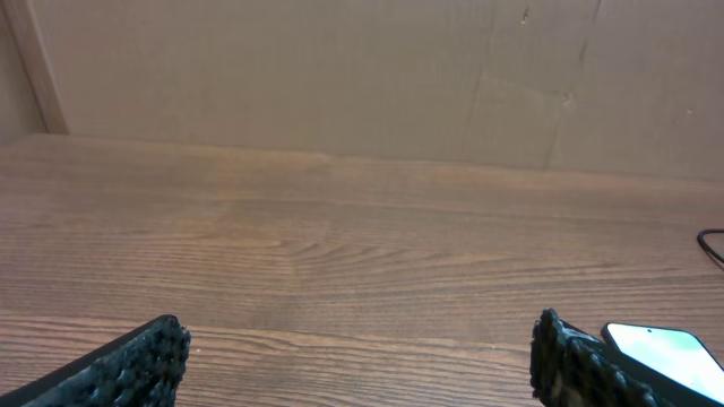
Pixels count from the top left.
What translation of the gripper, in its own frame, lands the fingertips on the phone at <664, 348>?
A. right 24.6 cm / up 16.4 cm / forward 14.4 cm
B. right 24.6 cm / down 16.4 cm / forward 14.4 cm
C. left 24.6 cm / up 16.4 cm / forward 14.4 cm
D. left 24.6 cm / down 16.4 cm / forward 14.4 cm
B
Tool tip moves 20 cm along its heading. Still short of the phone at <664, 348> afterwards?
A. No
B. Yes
A
